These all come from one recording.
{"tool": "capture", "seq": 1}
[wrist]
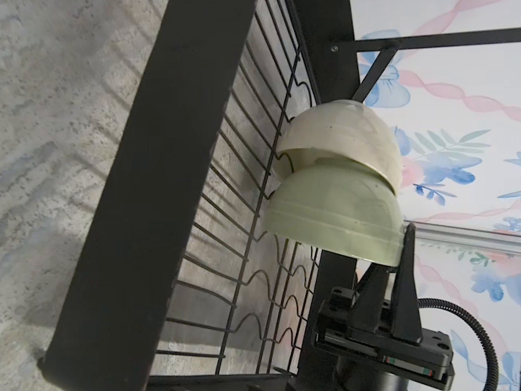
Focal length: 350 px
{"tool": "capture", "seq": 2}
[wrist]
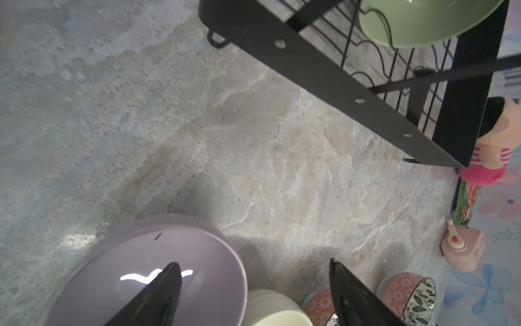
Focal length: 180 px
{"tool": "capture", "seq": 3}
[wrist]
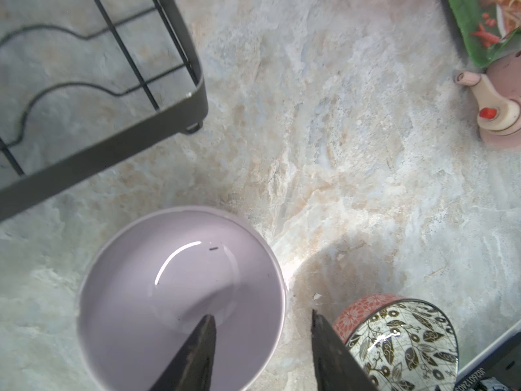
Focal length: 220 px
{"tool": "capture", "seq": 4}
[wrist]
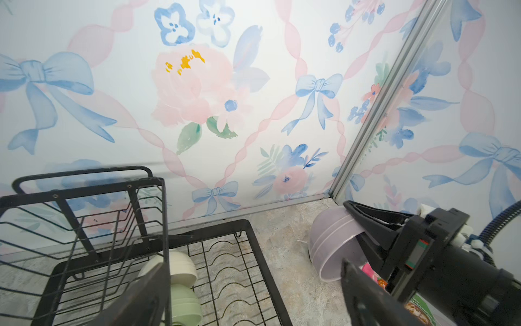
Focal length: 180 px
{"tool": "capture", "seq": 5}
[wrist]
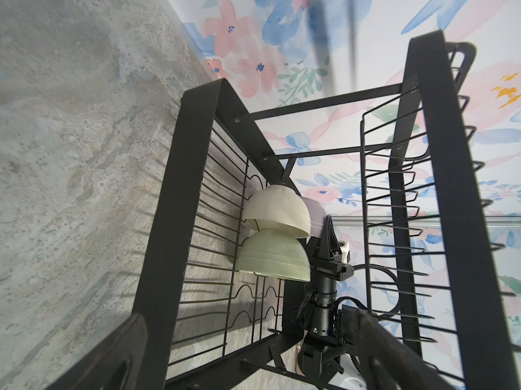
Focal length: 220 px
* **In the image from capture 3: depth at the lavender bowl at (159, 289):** 17 cm
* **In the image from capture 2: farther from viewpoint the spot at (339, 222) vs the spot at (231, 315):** the spot at (339, 222)
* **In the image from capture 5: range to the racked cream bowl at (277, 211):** 30 cm
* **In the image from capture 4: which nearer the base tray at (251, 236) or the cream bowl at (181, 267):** the cream bowl
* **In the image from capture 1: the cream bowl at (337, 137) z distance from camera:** 28 cm
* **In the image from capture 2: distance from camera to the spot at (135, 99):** 14 cm
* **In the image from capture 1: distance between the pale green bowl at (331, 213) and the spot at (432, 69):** 33 cm
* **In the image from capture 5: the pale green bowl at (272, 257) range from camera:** 29 cm
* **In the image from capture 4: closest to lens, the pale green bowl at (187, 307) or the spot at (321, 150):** the pale green bowl at (187, 307)
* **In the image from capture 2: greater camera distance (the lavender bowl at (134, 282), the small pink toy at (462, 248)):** the small pink toy
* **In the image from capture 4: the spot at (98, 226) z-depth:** 47 cm
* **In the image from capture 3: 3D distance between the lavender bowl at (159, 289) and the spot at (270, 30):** 21 cm
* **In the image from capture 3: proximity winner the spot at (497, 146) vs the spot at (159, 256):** the spot at (159, 256)
